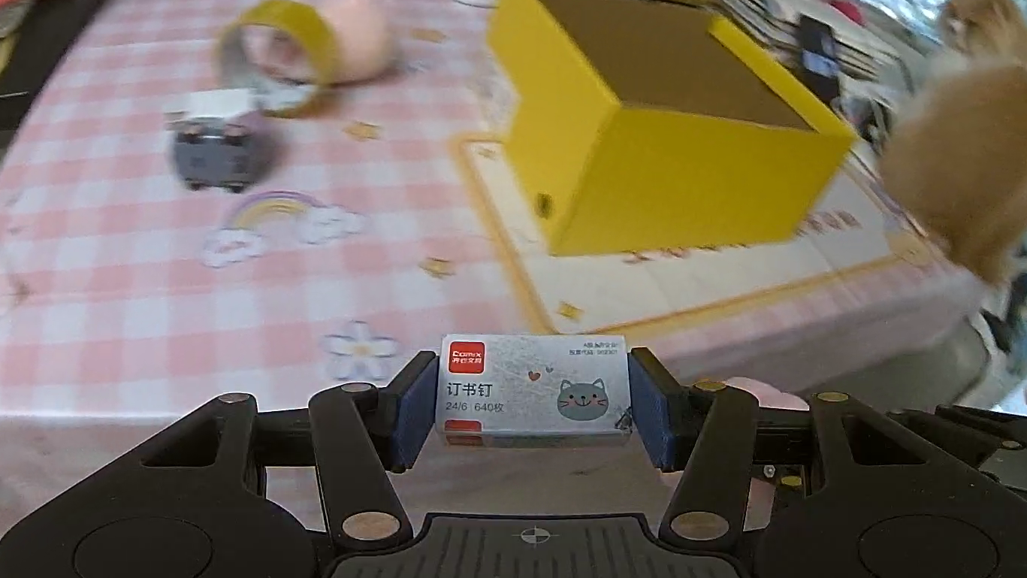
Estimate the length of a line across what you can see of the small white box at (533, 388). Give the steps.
Physical span ≈ 2.9 cm
Opposite edges: (532, 447), (534, 335)
Apparent span = √((534 - 532)² + (447 - 335)²) = 112 px
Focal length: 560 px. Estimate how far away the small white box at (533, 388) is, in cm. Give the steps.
Distance from the camera = focal length · physical span / apparent span = 560 · 2.9 / 112 = 14.5 cm
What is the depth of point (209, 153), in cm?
30.2
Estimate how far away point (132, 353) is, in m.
0.22
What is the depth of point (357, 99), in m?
0.44
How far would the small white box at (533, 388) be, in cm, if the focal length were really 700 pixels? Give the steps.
Distance from the camera = focal length · physical span / apparent span = 700 · 2.9 / 112 = 18.1 cm
